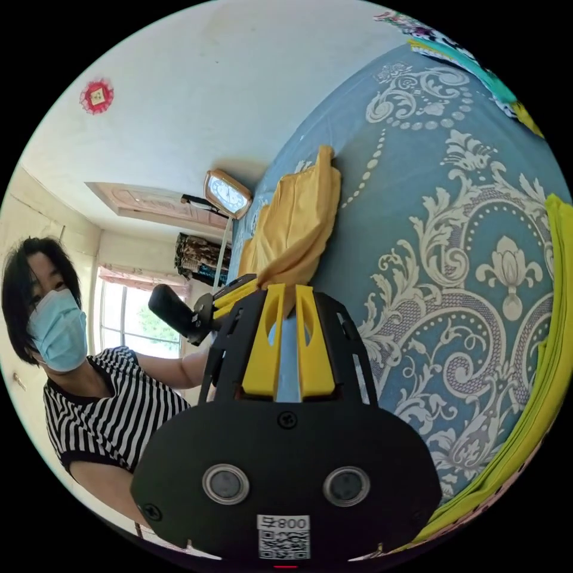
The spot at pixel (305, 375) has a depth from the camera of 2.5 inches.
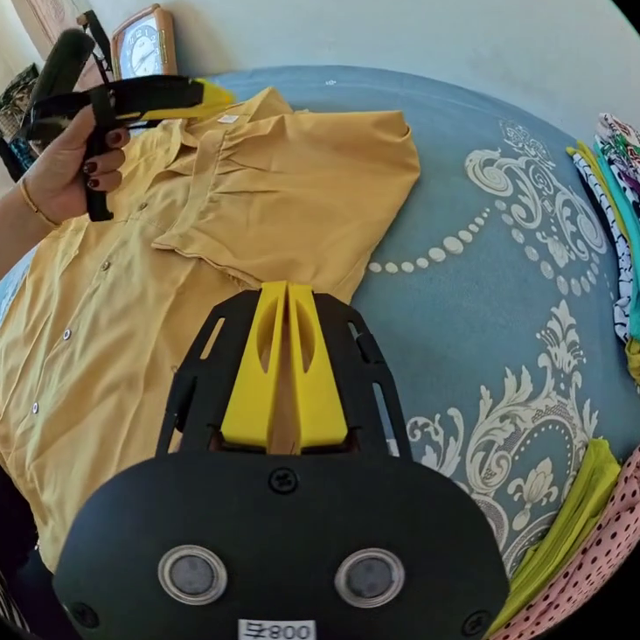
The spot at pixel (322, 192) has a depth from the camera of 8.8 inches.
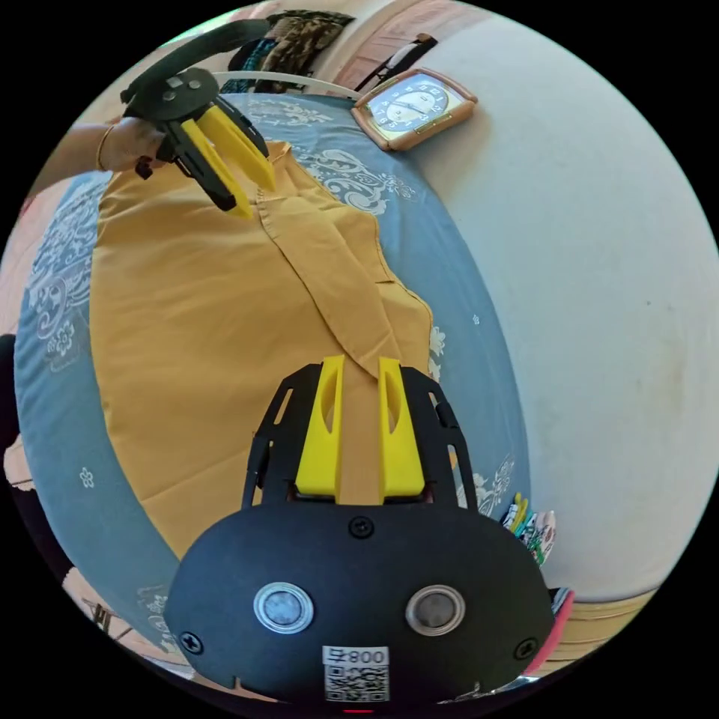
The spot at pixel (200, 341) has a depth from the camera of 6.7 inches.
